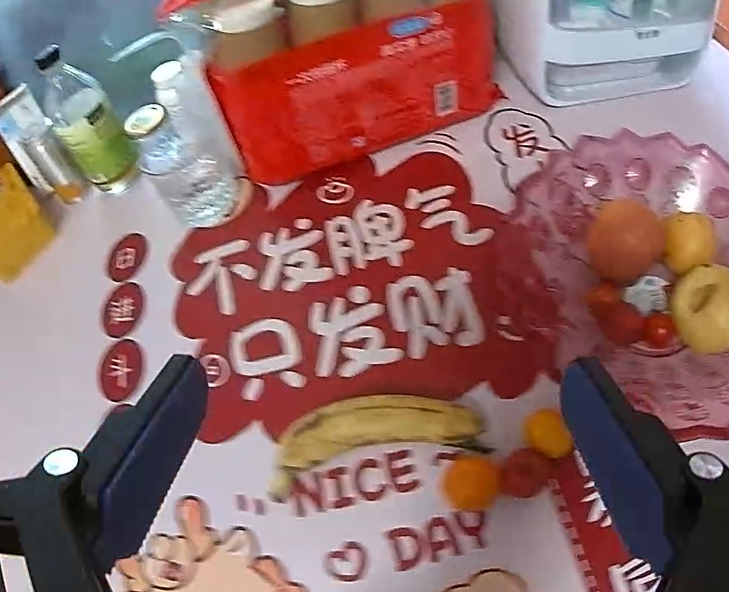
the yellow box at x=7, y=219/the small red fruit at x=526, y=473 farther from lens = yellow box
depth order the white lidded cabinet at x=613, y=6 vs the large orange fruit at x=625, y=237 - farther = white lidded cabinet
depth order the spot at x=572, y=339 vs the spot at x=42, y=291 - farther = spot at x=42, y=291
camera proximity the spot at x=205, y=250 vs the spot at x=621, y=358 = spot at x=621, y=358
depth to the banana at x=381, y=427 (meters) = 0.33
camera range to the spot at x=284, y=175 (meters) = 0.49
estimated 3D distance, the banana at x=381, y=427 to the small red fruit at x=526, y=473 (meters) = 0.10
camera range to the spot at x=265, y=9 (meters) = 0.35
